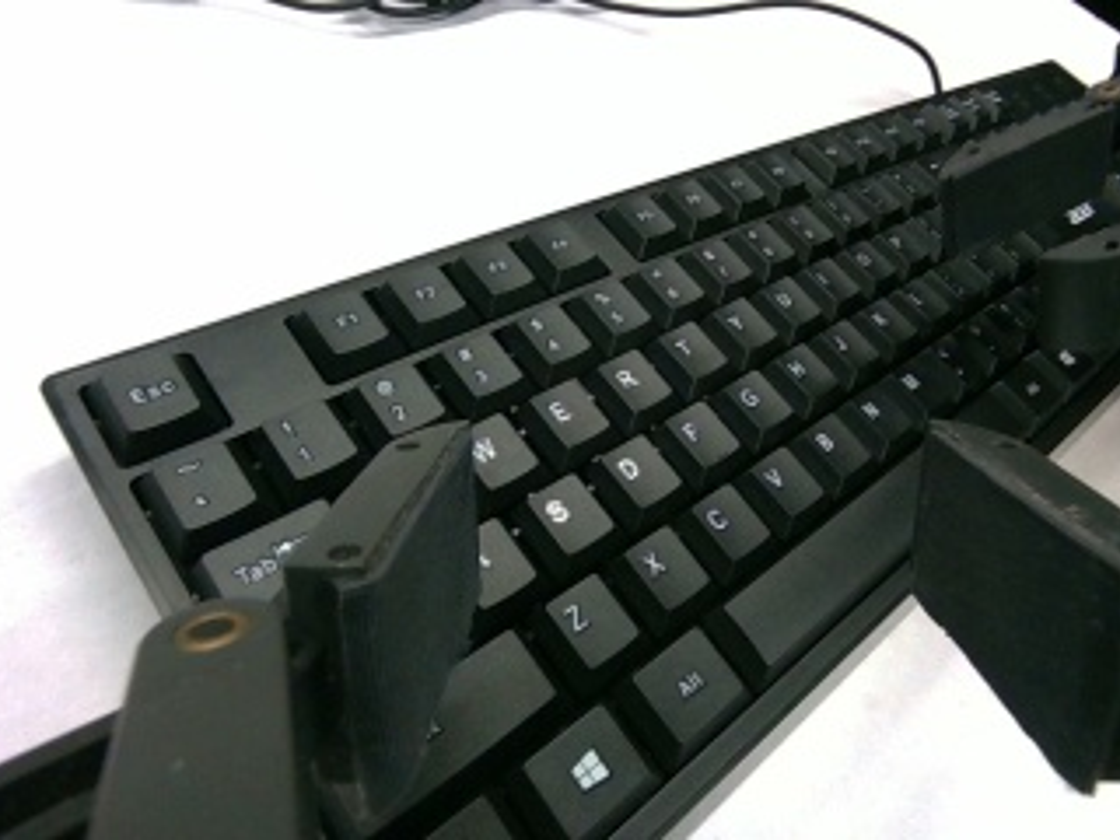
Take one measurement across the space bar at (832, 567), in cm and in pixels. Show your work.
Physical size ≈ 1.6 cm
Endpoints: (806, 539), (858, 596)
Apparent size = √((858 − 806)² + (596 − 539)²) = 77 px
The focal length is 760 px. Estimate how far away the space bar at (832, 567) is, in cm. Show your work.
Distance = focal length × physical size ÷ apparent size = 760 × 1.6 ÷ 77 = 15.8 cm
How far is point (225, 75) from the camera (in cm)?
22.4
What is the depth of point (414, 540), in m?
0.078
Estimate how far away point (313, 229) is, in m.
0.199
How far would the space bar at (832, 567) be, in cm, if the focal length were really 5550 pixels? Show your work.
Distance = focal length × physical size ÷ apparent size = 5550 × 1.6 ÷ 77 = 115.3 cm
